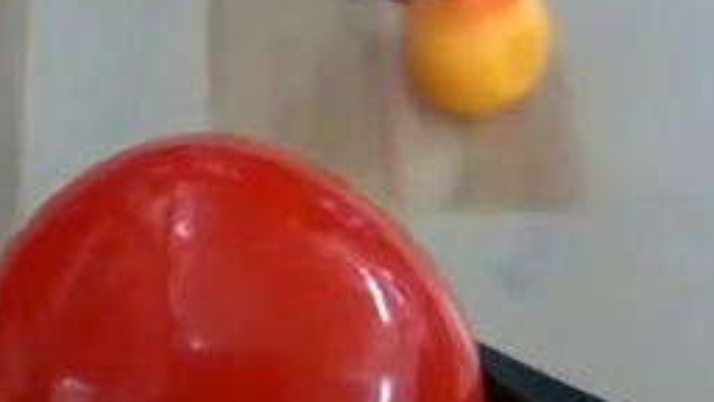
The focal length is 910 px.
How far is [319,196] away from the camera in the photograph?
89 mm

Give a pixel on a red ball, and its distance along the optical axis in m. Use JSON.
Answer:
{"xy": [216, 397], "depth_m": 0.075}

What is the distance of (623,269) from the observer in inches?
8.92

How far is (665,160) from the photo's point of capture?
9.64 inches

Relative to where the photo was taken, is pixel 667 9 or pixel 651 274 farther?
pixel 667 9

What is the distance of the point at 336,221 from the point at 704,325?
0.522 ft

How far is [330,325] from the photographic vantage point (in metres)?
0.080

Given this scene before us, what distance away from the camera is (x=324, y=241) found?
0.085m

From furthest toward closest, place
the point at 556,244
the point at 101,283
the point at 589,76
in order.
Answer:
1. the point at 589,76
2. the point at 556,244
3. the point at 101,283

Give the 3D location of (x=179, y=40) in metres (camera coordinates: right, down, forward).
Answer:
(-0.046, -0.041, 0.231)

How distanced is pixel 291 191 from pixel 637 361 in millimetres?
148

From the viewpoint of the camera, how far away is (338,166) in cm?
22.3

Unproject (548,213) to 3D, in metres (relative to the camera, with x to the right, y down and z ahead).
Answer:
(0.043, 0.003, 0.229)

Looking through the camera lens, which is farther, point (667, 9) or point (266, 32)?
point (667, 9)

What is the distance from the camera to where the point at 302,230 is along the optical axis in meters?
0.084

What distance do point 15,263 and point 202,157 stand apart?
21mm

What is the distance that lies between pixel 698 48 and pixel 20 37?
17.8 centimetres

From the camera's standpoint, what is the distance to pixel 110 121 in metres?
0.214
